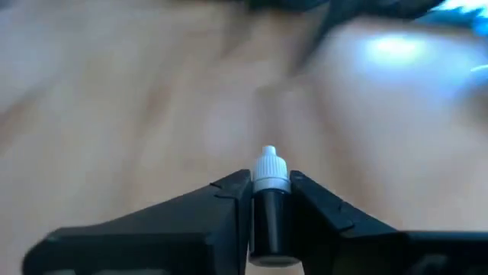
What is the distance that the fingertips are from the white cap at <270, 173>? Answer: 1.5cm
